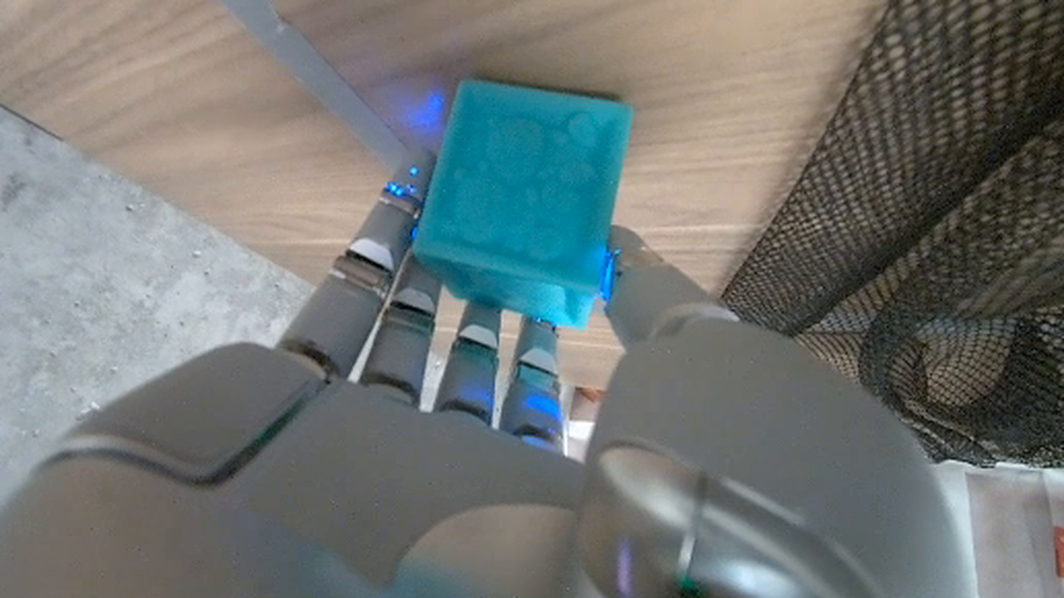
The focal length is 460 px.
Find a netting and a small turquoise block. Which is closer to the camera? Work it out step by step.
Netting: pixel (943, 260), depth ~ 16.9 cm
Small turquoise block: pixel (530, 161), depth ~ 12.4 cm
Comparison: 12.4 < 16.9
Answer: small turquoise block
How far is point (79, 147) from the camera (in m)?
0.276
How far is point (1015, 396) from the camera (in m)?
0.236
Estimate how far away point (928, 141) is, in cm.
12.7
